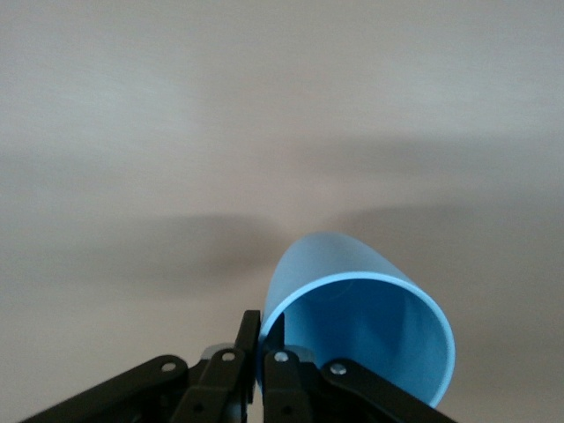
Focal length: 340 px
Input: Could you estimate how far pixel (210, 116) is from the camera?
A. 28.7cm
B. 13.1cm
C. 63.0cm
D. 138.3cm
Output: A.
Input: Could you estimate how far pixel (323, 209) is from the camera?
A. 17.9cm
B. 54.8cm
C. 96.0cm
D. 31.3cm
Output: D.
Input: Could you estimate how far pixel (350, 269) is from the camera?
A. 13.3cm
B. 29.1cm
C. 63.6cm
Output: A.
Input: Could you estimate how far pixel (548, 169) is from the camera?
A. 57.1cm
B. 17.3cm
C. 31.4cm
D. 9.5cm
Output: C.
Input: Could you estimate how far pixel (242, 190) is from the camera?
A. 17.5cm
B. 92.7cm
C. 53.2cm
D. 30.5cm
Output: D.
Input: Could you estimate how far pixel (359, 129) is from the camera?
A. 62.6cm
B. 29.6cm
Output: B.
